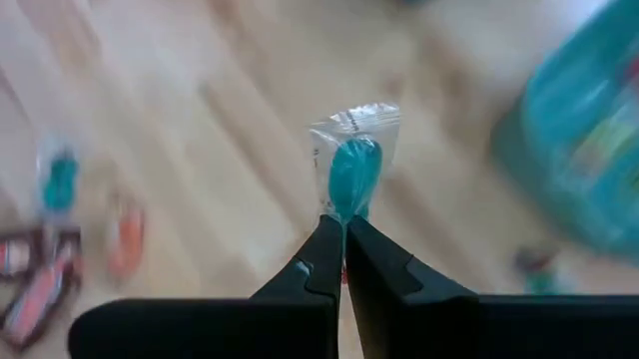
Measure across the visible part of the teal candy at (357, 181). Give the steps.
Actual span ≈ 1.7 cm
Endpoints: (330, 173), (375, 186)
Span in pixels = √((375 - 330)² + (186 - 173)²) = 47 px
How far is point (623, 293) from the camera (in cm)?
21.6
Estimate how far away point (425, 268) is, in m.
0.070
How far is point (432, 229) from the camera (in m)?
0.233
